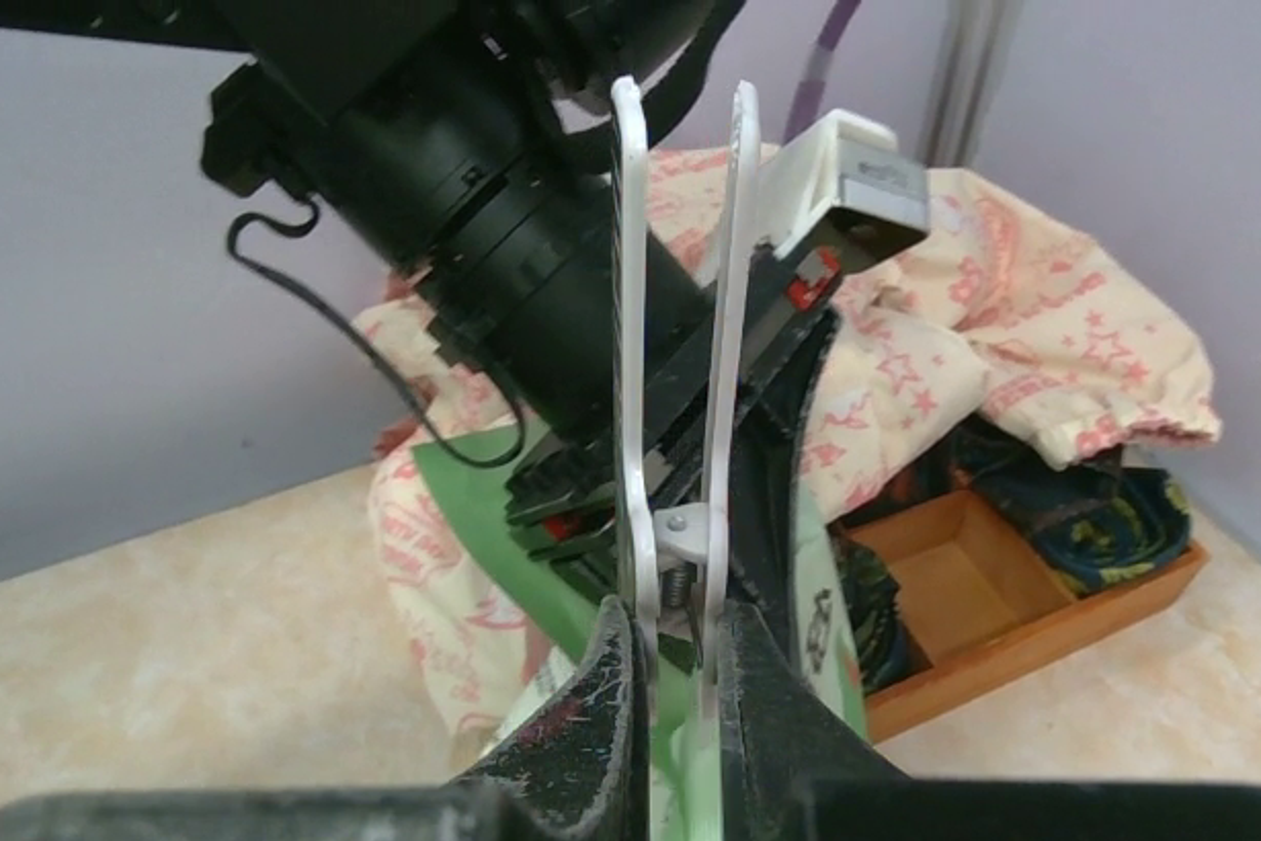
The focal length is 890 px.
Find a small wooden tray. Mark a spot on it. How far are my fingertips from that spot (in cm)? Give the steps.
Where the fingertips would meet: pixel (703, 621), depth ≈ 14.9 cm
Small wooden tray: pixel (977, 655), depth ≈ 41.3 cm
Ahead = object depth - fingertip depth = 41.3 - 14.9 = 26.4 cm
Right of the fingertips ≈ 12.1 cm
Down from the fingertips ≈ 5.3 cm
Distance = √(ahead² + right² + down²) = √(26.4² + 12.1² + 5.3²) = 29.5 cm
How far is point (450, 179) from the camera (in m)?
0.20
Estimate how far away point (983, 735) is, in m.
0.44
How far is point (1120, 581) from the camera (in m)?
0.44
